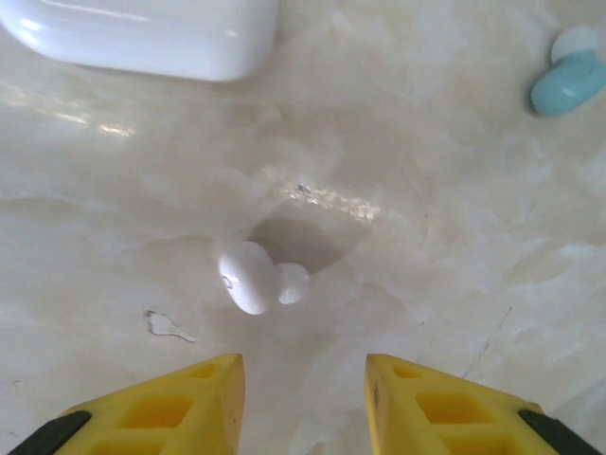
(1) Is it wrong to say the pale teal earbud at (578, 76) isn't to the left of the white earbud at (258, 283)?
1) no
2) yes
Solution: 1) no
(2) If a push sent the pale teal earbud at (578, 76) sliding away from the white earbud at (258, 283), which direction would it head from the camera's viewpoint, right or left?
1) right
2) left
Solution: 1) right
